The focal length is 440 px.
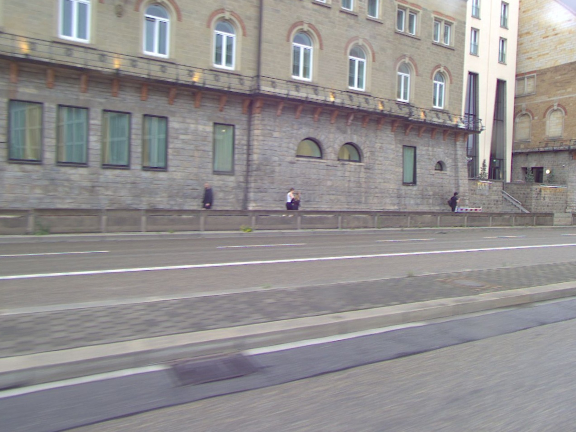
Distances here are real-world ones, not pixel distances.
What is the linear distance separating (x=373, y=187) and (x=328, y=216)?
6.32 m

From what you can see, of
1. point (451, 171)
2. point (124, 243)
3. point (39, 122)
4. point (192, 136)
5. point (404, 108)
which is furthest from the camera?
point (451, 171)

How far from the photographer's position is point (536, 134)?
3961cm

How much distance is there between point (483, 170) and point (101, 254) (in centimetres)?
2981

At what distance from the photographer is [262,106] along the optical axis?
845 inches

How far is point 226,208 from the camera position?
679 inches

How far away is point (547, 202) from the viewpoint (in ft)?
118

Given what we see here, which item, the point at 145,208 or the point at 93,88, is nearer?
the point at 145,208

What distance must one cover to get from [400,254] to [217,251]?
463cm

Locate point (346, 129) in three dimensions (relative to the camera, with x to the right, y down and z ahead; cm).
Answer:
(321, -457, 2405)

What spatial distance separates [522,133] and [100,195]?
3775 centimetres

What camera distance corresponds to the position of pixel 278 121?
2194cm

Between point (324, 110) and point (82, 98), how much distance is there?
37.9 ft

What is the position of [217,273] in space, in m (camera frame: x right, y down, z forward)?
(-1.27, 0.98, 8.01)

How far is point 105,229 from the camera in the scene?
14.8 metres

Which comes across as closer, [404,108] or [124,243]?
[124,243]

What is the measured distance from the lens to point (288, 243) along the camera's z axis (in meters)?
13.3

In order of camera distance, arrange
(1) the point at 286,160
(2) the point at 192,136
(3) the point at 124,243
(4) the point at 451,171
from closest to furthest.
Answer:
(3) the point at 124,243, (2) the point at 192,136, (1) the point at 286,160, (4) the point at 451,171

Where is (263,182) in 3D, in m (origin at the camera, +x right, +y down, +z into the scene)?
(-1.20, -1.56, 21.51)

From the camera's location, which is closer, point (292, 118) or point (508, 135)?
point (292, 118)

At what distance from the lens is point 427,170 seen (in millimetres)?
27974

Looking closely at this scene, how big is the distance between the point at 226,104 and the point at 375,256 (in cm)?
1296

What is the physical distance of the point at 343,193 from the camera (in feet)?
78.8
